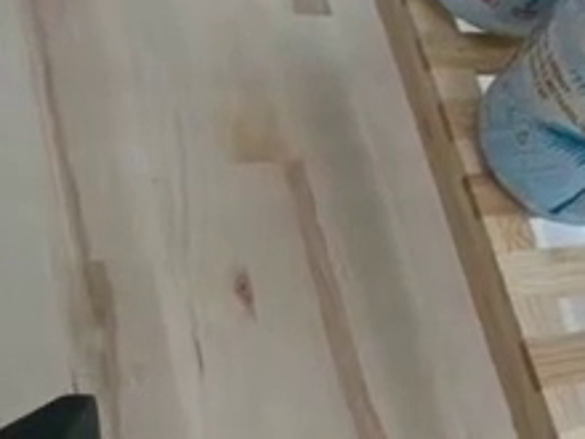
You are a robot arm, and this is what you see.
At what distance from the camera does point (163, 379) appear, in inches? about 14.7in
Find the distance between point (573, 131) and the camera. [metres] about 0.226m
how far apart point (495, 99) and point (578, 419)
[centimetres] about 9.4cm
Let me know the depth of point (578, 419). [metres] about 0.231m
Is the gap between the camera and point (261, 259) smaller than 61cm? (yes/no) yes
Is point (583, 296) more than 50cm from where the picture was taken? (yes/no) no
